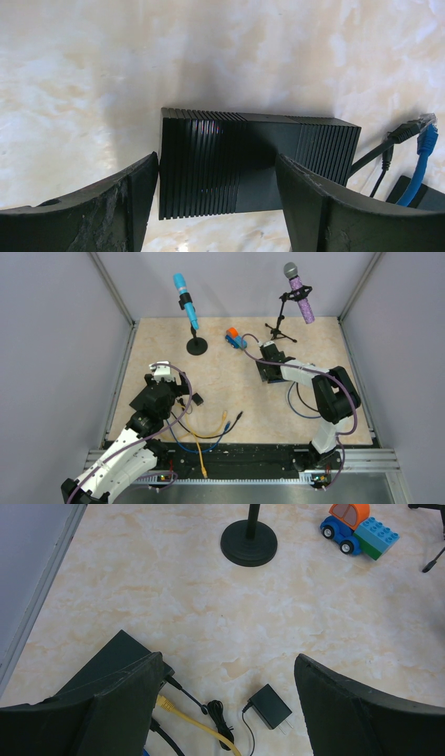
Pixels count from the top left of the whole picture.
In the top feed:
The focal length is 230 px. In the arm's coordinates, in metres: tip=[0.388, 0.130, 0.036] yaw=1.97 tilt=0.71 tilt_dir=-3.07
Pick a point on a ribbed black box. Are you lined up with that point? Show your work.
Ribbed black box: at (252, 142)
Spot straight below the gripper: (216, 158)
Gap right in the picture ≈ 0.021 m
Gap up in the picture ≈ 0.012 m
Picture right, in the arm's axes = (cos(yaw), sin(yaw)) = (cos(1.97), sin(1.97)) = (-0.389, 0.921)
Picture up, in the arm's axes = (-sin(yaw), cos(yaw)) = (-0.921, -0.389)
Move = gap right · picture right + gap up · picture up = 0.021 · (-0.389, 0.921) + 0.012 · (-0.921, -0.389) = (-0.019, 0.015) m
New position = tip + move = (0.388, 0.130) + (-0.019, 0.015) = (0.369, 0.145) m
Length of the move = √((-0.019)² + 0.015²) = 0.024 m
Lined up (within 0.02 m)? 0.024 ≥ 0.02, so no
